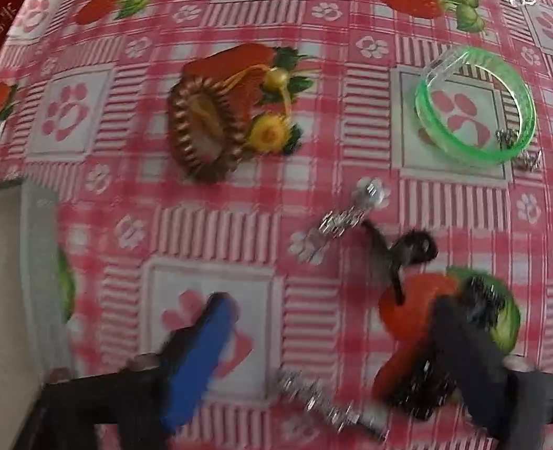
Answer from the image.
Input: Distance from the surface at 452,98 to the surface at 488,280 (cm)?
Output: It's about 10.8 cm.
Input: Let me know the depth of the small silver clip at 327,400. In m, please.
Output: Approximately 0.141 m.
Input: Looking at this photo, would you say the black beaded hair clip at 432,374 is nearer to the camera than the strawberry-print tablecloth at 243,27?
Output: Yes.
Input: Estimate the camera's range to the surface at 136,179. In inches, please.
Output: It's 6.7 in away.
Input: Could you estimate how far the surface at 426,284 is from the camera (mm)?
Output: I'd estimate 147 mm.
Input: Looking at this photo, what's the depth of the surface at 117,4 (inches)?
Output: It's roughly 7.8 in from the lens.
